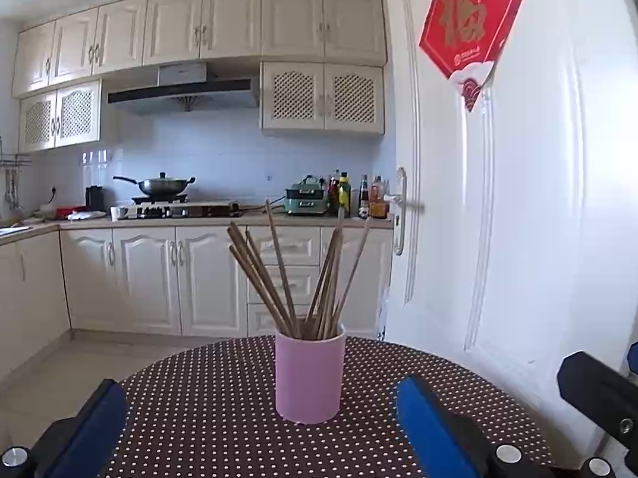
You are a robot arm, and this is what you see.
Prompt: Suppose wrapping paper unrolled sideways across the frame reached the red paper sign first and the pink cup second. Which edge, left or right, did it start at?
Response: right

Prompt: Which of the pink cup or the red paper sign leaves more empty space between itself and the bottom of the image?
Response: the red paper sign

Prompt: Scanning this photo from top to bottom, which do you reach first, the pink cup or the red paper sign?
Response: the red paper sign

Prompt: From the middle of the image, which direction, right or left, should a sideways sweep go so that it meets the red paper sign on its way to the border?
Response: right

